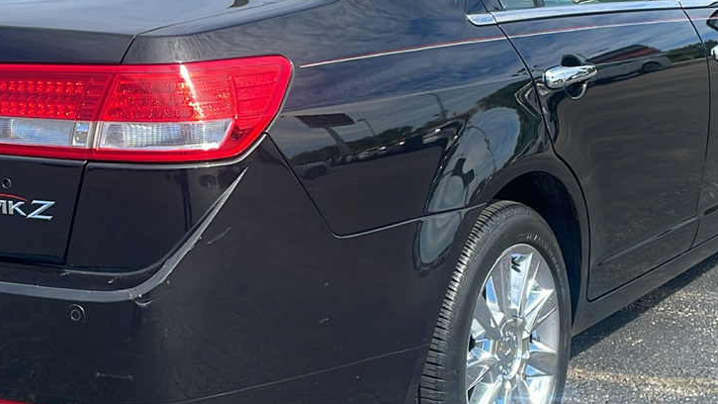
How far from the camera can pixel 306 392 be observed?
2.78 m

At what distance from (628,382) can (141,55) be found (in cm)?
220

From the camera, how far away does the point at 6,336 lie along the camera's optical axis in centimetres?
259

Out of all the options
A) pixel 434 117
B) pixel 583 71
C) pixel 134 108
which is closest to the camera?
pixel 134 108

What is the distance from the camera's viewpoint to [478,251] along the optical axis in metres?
3.05

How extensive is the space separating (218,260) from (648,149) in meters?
1.71

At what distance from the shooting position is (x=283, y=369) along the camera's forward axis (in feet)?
8.91

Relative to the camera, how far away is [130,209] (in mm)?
2489

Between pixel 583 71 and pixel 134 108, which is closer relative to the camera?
pixel 134 108

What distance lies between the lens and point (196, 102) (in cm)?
251

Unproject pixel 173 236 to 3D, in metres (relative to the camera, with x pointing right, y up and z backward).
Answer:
(-0.35, -0.06, -2.49)

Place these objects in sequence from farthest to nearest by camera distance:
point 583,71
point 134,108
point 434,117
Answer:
1. point 583,71
2. point 434,117
3. point 134,108

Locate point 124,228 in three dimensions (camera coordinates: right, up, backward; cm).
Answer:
(-44, -5, -250)

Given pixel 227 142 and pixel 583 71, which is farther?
pixel 583 71

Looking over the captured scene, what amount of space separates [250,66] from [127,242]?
42cm

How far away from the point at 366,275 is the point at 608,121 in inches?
44.0

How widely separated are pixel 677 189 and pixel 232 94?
193 cm

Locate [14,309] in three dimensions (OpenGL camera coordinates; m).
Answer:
(-0.67, -0.21, -2.55)

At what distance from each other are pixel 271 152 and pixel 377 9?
0.56 meters

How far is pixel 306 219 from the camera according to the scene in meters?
2.65

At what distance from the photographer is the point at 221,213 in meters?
2.51

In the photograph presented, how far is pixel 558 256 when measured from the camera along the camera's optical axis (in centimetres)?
347

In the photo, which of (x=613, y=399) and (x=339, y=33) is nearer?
(x=339, y=33)
